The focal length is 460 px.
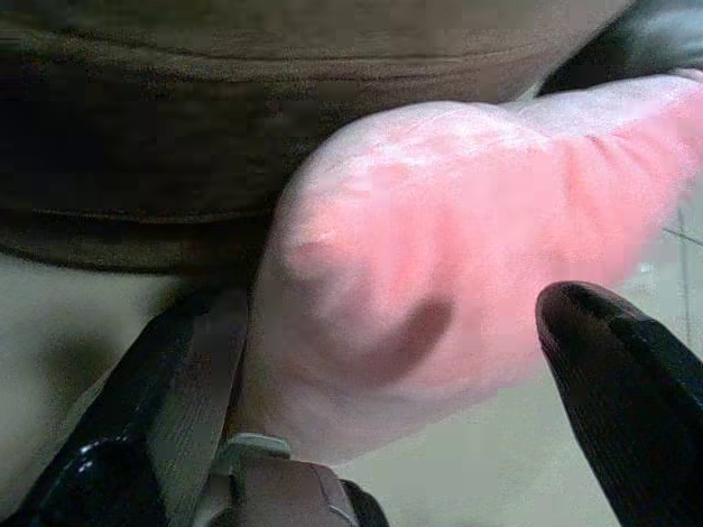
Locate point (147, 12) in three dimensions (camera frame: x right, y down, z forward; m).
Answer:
(-0.063, -0.077, 0.142)

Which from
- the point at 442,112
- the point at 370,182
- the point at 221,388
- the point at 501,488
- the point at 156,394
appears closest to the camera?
the point at 156,394

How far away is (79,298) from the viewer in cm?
43.3

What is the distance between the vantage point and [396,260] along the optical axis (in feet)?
0.472

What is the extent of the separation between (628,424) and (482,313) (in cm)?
8.8

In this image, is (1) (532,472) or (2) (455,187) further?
(1) (532,472)

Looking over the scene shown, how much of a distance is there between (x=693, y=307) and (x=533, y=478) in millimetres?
395

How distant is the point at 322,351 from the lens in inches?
6.45

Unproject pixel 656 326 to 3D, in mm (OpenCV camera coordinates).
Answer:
(50, 10, 75)

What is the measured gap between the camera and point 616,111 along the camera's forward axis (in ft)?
0.712

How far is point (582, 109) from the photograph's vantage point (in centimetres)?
21.7

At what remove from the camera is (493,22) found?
7.20 inches

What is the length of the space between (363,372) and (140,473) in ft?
0.365

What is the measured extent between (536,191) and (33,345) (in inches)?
17.19

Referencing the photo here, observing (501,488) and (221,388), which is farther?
(501,488)

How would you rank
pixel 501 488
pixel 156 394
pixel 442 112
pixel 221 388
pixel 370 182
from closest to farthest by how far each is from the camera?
1. pixel 156 394
2. pixel 221 388
3. pixel 370 182
4. pixel 442 112
5. pixel 501 488

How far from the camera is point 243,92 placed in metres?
0.167

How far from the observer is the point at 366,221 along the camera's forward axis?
14.1 cm

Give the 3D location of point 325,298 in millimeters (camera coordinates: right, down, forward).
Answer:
(-8, 11, 142)

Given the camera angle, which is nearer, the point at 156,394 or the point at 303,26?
the point at 156,394

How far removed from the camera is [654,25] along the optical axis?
0.942ft

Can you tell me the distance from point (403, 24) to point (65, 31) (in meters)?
0.111

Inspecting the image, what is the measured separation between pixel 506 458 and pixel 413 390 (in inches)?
15.07
